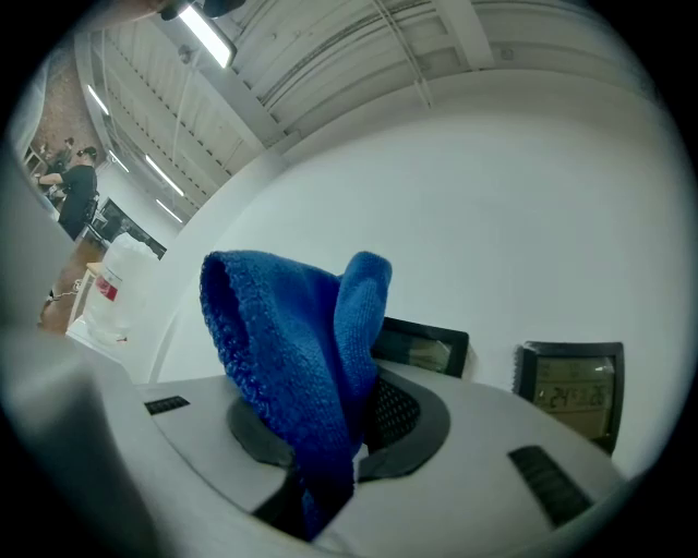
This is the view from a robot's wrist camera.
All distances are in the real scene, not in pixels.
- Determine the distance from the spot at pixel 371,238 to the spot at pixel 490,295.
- 0.141 m
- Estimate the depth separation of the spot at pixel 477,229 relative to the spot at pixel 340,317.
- 0.050 m
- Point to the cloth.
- 293,366
